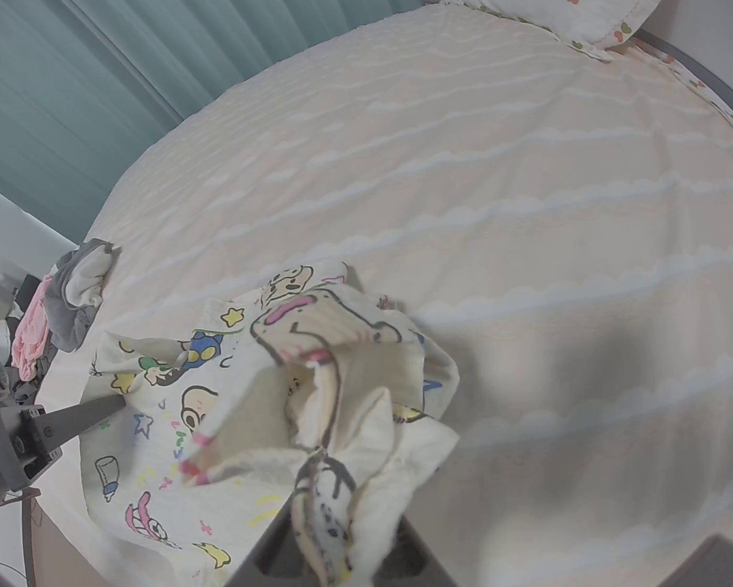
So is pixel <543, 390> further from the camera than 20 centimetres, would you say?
No
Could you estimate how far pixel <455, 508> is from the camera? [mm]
116 millimetres
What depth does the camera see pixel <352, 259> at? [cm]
21.9 centimetres
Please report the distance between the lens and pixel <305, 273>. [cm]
18.8 centimetres
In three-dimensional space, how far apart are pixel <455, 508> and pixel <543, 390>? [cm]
8.0 centimetres
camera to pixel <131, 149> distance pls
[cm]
120.4 centimetres
